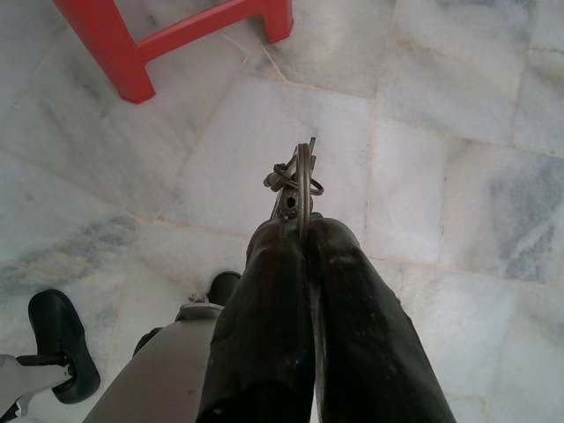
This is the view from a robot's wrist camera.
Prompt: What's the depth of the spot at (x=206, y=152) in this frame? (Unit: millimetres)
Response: 647 mm

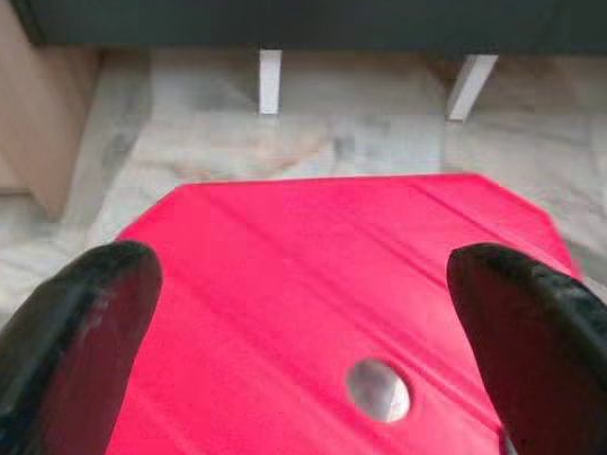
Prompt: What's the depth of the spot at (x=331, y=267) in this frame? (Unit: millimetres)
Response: 251 mm

